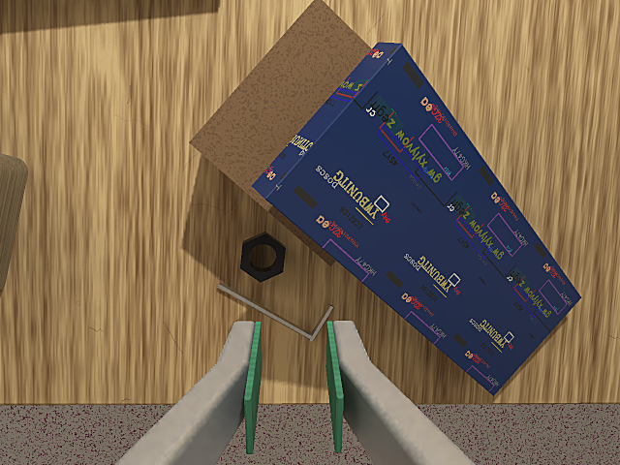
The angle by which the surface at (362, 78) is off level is 66°.
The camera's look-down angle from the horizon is 81°.
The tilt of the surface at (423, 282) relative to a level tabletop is 23°.
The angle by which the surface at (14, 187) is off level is 90°.
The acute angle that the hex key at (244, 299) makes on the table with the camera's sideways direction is 32°.
